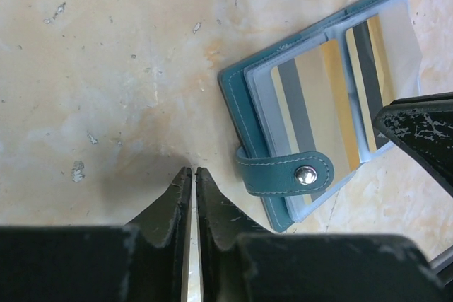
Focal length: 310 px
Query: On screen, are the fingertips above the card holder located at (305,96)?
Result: No.
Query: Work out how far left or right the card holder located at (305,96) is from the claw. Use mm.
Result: For the fingers to line up with the card holder located at (305,96), the hand should shift 62mm to the right.
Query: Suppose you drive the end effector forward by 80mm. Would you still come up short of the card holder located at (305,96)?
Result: no
